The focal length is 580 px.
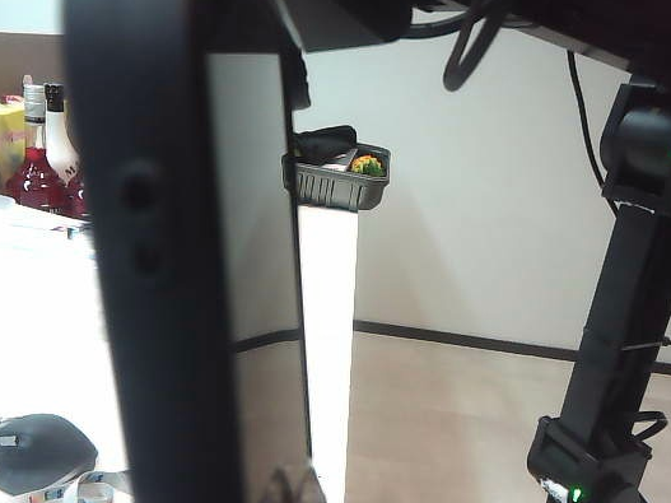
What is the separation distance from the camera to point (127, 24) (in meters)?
0.09

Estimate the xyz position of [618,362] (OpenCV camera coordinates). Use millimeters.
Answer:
(196, 77, 404)

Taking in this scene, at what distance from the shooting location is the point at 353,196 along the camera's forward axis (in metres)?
1.45

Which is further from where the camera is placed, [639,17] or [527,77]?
[527,77]

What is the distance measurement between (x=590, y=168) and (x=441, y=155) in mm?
535

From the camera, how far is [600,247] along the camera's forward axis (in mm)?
2215

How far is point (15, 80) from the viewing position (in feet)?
3.51

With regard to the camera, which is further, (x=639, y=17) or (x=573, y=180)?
(x=573, y=180)

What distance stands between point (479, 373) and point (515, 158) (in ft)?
2.71

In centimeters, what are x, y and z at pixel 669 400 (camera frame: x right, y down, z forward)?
(124.9, 55.9, 218.2)

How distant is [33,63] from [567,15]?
1.12 metres

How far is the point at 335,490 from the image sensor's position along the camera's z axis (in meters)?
0.56

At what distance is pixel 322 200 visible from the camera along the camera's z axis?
1461mm

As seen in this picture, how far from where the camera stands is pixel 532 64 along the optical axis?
6.653 ft

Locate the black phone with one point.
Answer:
(252, 334)

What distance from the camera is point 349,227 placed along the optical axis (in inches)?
53.60

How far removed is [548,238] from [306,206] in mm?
1168
